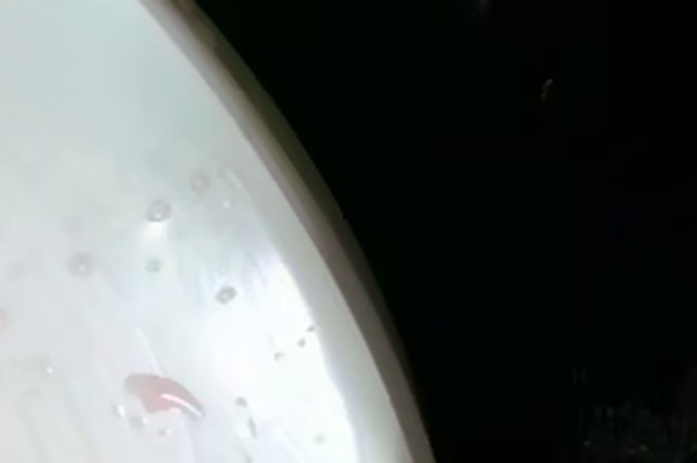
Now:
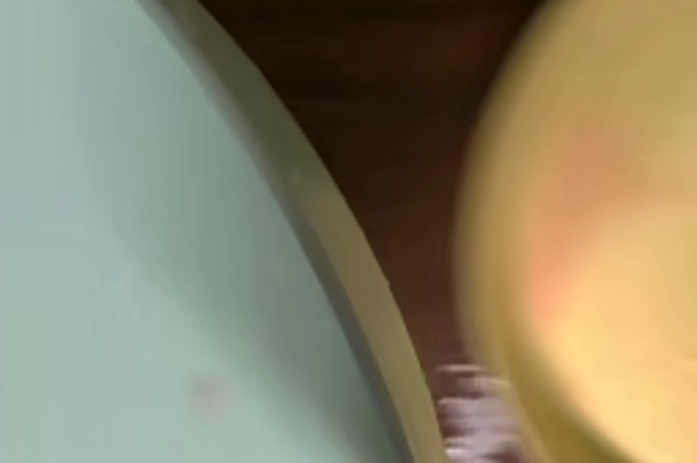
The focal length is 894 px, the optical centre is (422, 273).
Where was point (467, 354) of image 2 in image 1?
out of view
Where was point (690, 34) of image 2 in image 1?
out of view
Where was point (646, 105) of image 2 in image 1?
out of view
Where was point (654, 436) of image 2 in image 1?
out of view
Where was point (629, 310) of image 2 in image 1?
out of view
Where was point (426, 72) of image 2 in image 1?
out of view
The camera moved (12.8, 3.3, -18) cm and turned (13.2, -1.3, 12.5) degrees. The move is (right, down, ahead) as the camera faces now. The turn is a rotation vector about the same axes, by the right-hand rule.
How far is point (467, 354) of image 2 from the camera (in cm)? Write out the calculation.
In image 1: out of view, so can't triangulate
Estimated depth ≈ 25.0 cm
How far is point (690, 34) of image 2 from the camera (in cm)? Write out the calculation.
In image 1: out of view, so can't triangulate
Estimated depth ≈ 21.7 cm
